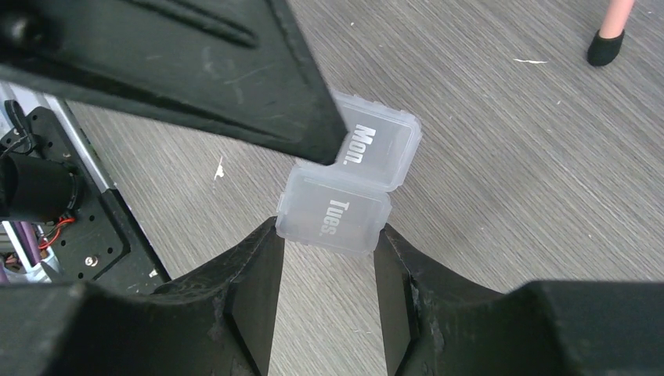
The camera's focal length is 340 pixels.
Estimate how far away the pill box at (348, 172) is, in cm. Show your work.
True span ≈ 5.6 cm
Edge pixels: (318, 246), (377, 103)
Apparent span = sqrt((377 - 318)^2 + (246 - 103)^2) = 155 px
Distance from the camera = focal length * true span / apparent span = 340 * 5.6 / 155 = 12.3 cm
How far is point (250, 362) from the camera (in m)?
0.091
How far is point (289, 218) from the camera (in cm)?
12.4
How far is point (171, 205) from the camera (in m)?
0.331
